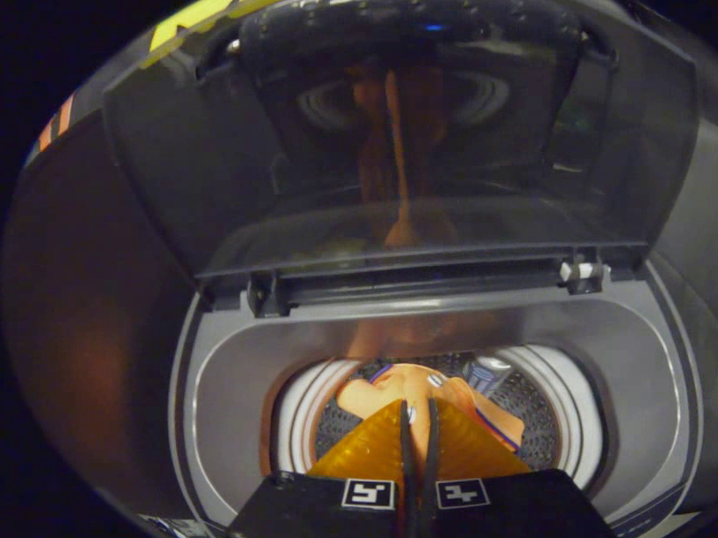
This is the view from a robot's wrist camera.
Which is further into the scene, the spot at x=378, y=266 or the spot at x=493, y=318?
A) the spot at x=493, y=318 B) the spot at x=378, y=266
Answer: B)
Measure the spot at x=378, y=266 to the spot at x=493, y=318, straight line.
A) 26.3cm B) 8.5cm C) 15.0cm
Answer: B)
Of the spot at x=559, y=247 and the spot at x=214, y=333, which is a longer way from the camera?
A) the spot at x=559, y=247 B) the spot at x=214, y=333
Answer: B)
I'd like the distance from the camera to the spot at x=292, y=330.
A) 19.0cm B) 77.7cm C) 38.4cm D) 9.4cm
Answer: A)
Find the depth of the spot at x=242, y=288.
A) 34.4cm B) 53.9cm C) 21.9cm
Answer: C)
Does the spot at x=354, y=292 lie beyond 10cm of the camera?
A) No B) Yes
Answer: B)
